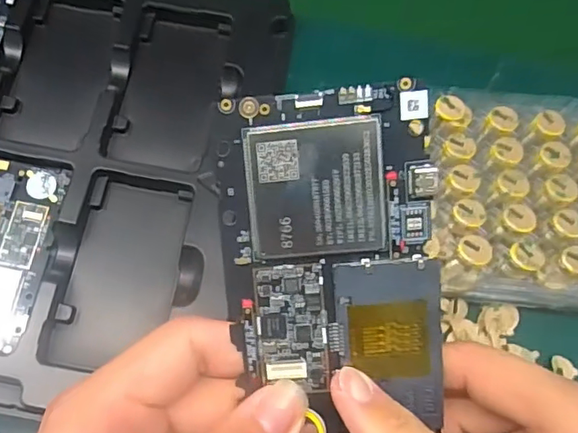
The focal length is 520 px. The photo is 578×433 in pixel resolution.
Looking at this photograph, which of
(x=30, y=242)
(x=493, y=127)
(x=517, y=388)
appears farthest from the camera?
(x=493, y=127)

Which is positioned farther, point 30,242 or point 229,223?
point 30,242

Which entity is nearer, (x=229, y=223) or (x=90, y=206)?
(x=229, y=223)

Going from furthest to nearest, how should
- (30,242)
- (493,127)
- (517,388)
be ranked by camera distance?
(493,127) > (30,242) > (517,388)

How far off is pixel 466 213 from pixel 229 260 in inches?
8.54

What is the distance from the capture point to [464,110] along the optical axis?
0.379 metres

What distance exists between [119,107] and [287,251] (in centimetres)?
25.5

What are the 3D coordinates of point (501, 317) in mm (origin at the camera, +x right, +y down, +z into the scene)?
(136, 67, 357)

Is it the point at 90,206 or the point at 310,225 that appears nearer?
the point at 310,225

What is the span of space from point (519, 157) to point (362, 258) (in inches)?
9.64

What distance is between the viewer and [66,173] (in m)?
0.346

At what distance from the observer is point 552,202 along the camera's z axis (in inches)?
14.49

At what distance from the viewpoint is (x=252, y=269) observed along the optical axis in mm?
171

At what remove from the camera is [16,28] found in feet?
1.247

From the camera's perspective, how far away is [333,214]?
16.8 cm

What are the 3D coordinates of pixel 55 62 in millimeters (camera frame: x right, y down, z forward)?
(-175, -114, 376)

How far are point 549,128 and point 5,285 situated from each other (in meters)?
0.381

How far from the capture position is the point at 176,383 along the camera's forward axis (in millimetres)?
167

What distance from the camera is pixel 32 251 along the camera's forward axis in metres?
0.323

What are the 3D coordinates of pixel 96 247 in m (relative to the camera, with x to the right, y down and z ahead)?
(-0.130, 0.021, 0.337)

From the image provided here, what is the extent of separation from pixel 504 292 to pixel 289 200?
22.9 centimetres

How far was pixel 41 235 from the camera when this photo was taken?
1.075 feet

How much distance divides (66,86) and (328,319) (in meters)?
0.292
